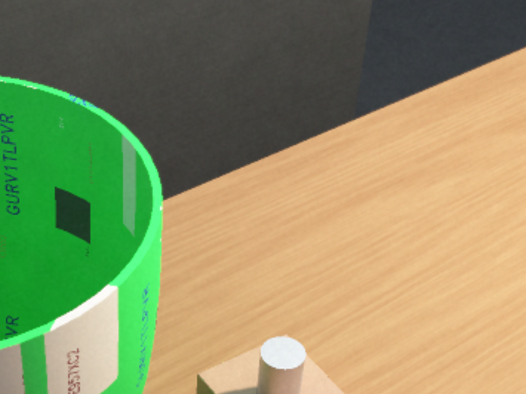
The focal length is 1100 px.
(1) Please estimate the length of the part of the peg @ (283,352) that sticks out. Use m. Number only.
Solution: 0.038
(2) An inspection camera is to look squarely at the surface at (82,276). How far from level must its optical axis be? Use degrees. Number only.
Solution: 10
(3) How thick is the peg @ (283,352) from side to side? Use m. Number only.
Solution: 0.025
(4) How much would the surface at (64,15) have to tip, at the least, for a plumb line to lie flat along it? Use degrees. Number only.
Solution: 0
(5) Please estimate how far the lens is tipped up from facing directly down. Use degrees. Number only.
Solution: 53
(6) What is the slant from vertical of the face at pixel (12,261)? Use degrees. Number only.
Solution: 11
